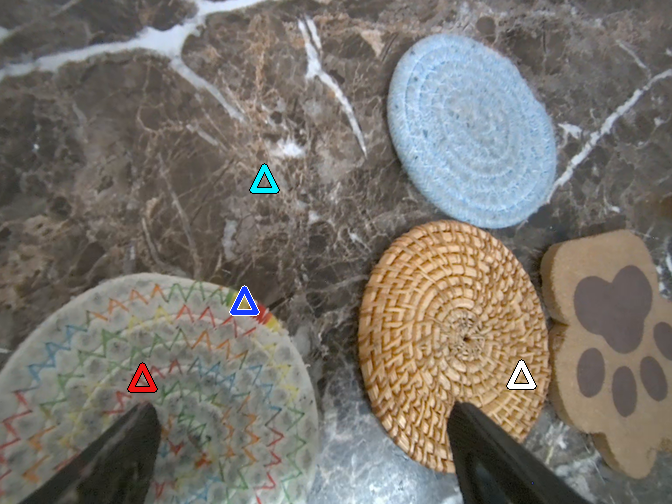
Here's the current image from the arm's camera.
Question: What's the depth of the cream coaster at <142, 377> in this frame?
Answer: Its depth is about 9.2 cm.

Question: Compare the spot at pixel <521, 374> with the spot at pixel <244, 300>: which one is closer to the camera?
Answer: The spot at pixel <244, 300> is closer.

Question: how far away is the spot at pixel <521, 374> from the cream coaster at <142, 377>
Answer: They're about 16.7 cm apart.

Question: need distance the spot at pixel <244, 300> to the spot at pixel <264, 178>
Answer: Just about 5.1 cm.

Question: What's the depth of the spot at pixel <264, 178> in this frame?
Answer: It's 12.6 cm away.

